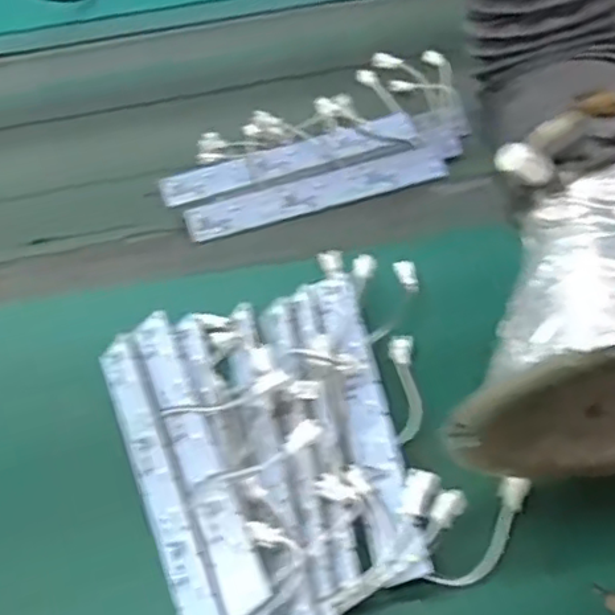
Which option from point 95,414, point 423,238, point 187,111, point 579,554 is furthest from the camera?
point 187,111

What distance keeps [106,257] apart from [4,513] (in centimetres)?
19.7

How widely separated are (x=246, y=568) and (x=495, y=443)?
12.8cm

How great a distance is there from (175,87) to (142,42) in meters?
0.09

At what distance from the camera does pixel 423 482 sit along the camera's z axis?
32.9 cm

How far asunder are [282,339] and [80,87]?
0.43 m

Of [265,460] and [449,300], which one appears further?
[449,300]

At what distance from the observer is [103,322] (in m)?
0.50

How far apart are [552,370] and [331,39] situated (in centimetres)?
52.1

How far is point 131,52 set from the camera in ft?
2.49

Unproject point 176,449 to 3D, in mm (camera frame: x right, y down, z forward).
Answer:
(-70, 75, 401)

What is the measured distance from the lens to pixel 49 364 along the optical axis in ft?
1.57

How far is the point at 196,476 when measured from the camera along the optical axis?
0.39 meters

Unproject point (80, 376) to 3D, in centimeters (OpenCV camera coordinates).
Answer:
(-14.4, 4.3, 47.6)

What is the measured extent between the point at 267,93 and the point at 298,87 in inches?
1.18

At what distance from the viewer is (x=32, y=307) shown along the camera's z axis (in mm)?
508

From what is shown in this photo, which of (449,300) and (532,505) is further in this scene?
(449,300)

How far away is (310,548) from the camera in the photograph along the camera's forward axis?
0.36 meters

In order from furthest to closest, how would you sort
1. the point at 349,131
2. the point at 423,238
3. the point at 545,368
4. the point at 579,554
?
the point at 349,131 → the point at 423,238 → the point at 579,554 → the point at 545,368

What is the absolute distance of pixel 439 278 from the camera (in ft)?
1.57

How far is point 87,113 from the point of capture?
71.0cm

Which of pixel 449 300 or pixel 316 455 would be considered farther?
pixel 449 300

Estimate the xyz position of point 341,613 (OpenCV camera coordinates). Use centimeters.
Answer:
(1.5, 13.6, 33.8)
